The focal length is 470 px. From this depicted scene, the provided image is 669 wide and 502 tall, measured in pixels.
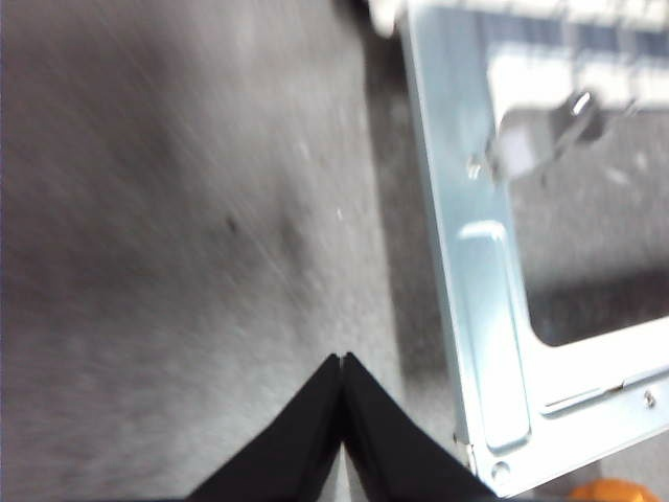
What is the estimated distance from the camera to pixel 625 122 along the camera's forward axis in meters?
0.24

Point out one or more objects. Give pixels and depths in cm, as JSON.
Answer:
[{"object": "dark grey table", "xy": [157, 241], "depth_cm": 15.0}, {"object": "lowered oven door", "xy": [470, 263], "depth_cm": 14.9}]

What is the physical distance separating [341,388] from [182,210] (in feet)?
0.27

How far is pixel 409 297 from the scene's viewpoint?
18.5 cm

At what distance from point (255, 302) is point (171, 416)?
0.04 m

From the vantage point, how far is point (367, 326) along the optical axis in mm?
177

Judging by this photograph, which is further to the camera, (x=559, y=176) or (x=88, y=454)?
(x=559, y=176)

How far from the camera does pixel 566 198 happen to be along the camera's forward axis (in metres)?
0.22

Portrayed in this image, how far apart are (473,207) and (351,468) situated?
0.278ft

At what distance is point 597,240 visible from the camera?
0.23m

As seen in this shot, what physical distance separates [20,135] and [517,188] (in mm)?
187

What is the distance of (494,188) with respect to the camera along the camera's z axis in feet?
0.51

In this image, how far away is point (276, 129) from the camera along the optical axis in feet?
0.56

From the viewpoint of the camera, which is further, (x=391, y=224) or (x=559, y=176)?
(x=559, y=176)

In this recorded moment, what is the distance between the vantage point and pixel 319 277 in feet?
0.56

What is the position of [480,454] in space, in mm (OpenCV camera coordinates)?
(41, 60, 142)

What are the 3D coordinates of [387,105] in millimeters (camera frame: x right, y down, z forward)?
(18, -58, 189)

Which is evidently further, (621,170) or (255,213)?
(621,170)
